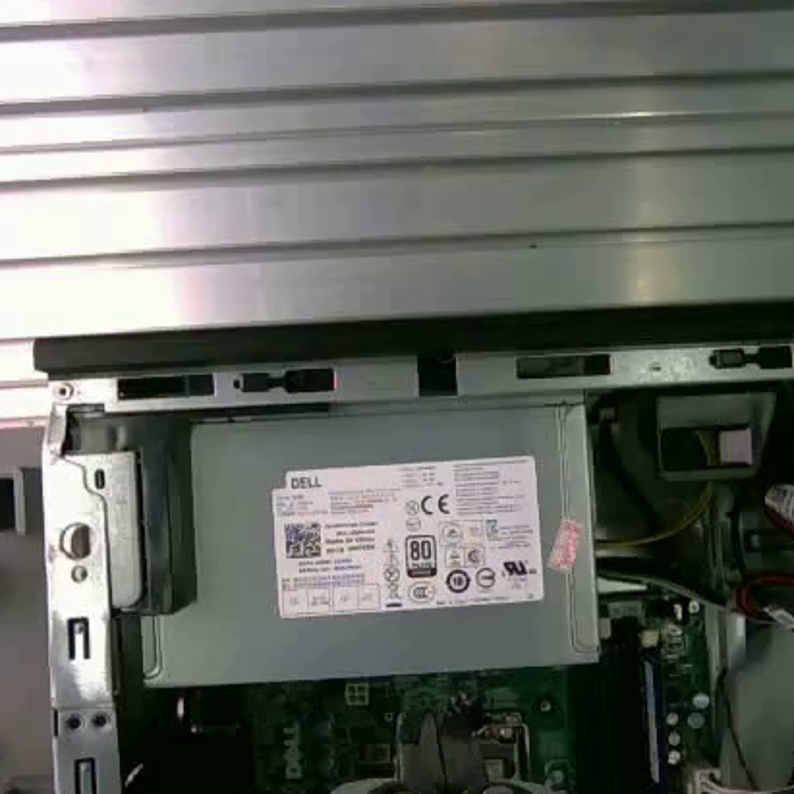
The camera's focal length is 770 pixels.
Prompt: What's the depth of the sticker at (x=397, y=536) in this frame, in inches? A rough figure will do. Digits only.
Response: 9

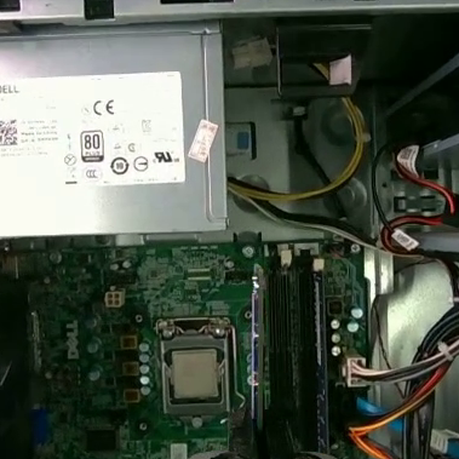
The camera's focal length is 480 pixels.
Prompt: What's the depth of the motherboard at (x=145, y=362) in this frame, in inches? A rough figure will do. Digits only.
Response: 13

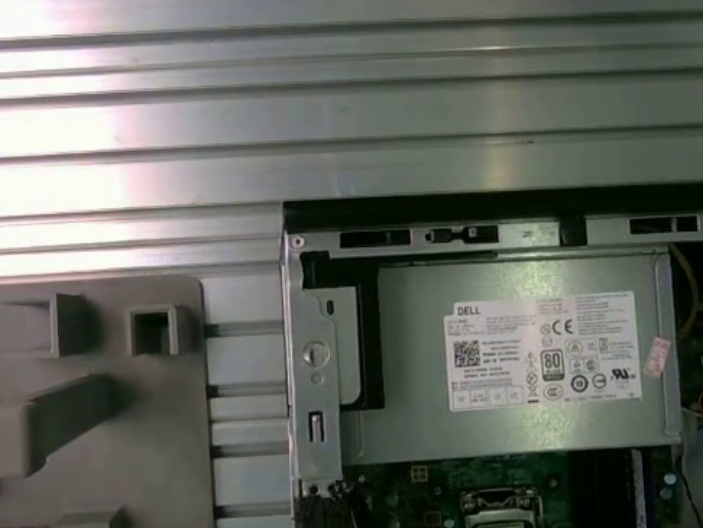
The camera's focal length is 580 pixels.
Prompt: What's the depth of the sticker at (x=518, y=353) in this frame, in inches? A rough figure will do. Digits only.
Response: 9

